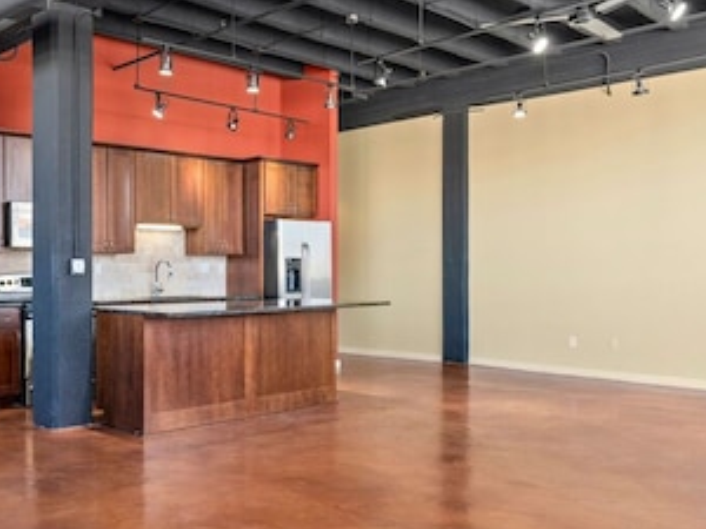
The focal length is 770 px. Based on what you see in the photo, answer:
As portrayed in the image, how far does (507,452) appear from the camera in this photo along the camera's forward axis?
5631 mm

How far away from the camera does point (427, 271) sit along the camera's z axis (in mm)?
10865

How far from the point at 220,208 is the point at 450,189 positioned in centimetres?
326

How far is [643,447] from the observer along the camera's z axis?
596 centimetres

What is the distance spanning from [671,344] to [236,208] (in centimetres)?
496

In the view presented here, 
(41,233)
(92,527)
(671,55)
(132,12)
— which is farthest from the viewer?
(671,55)

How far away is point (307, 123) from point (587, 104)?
324 cm

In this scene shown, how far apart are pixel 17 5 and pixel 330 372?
4.42 meters

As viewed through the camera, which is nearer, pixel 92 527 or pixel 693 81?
pixel 92 527

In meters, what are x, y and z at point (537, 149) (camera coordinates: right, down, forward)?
(2.17, -1.40, 10.01)

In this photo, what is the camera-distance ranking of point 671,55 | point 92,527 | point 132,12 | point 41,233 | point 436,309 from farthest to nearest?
point 436,309 > point 671,55 > point 132,12 > point 41,233 > point 92,527

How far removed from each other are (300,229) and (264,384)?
290cm

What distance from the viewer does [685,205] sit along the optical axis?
8904 millimetres

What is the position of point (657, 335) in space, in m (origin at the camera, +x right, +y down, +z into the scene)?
(3.19, 0.77, 9.06)

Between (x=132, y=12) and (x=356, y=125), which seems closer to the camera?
(x=132, y=12)

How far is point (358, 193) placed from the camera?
38.1 feet

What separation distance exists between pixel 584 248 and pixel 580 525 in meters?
5.85

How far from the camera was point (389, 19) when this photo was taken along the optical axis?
7.75m

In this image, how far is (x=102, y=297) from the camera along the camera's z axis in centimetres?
804

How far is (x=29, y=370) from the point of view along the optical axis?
265 inches

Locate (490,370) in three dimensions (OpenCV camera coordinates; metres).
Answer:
(1.62, 1.31, 9.92)

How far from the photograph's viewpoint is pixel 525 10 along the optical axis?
24.9 ft

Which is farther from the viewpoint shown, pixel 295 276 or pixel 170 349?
pixel 295 276
